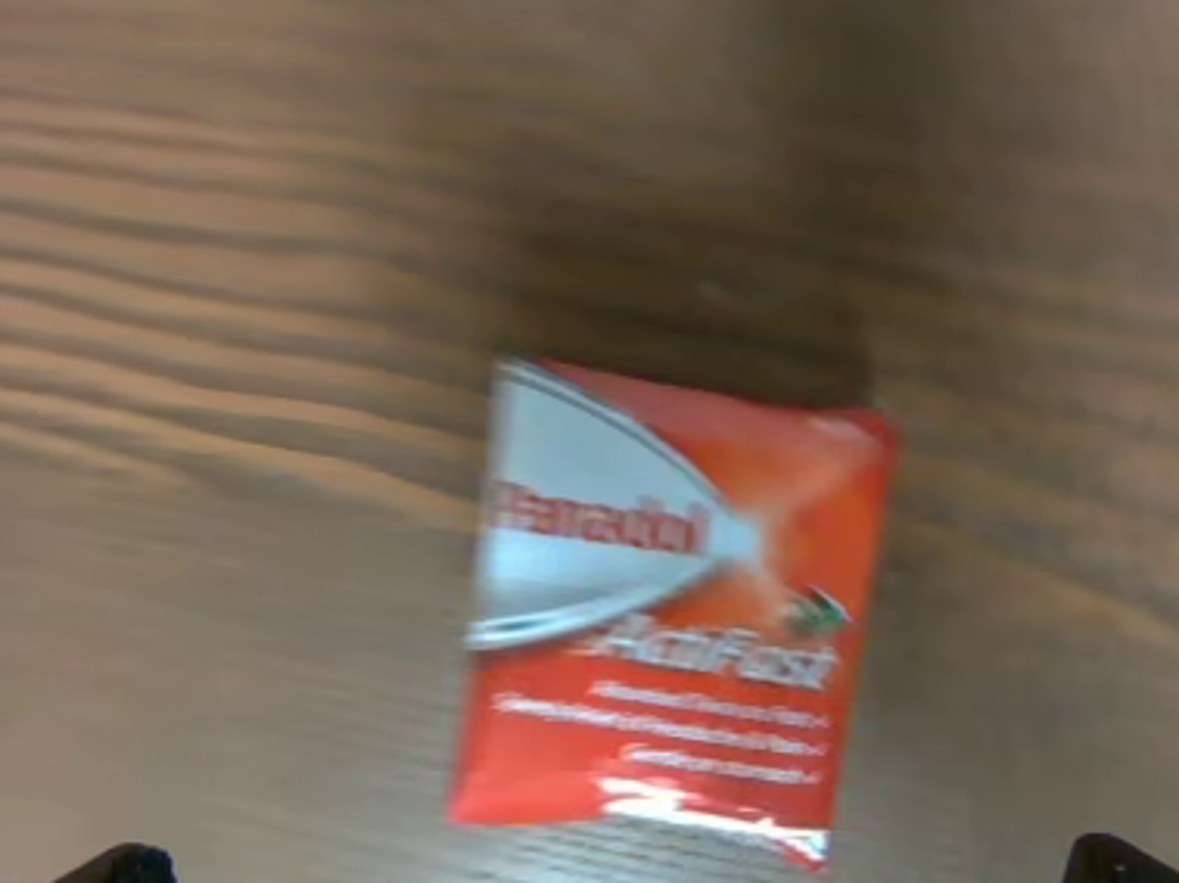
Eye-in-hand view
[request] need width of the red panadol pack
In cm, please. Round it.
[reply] About 7 centimetres
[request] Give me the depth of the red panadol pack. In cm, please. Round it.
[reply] About 18 centimetres
